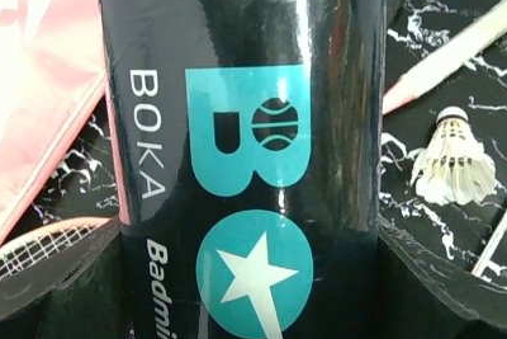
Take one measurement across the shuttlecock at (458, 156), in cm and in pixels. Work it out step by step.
Physical span ~ 6.1 cm
Endpoints: (416, 181), (481, 144)
Span in pixels = sqrt((481 - 416)**2 + (181 - 144)**2) = 75 px
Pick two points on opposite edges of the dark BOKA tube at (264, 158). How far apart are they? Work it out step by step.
Physical span ~ 5.7 cm
Endpoints: (117, 158), (378, 158)
Span in pixels = 378 - 117 = 261 px
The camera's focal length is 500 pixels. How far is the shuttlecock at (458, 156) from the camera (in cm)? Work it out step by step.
Depth = focal length * physical span / span in pixels = 500 * 6.1 / 75 = 40.7 cm
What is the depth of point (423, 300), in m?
0.089
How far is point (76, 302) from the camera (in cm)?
9.1
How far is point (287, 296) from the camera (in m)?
0.101
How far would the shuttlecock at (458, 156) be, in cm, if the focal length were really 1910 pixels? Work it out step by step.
Depth = focal length * physical span / span in pixels = 1910 * 6.1 / 75 = 155.3 cm
